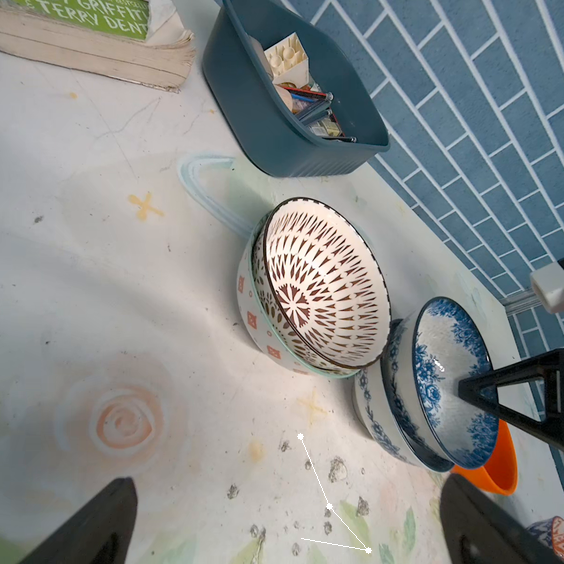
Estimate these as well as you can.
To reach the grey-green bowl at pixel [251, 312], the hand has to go left.
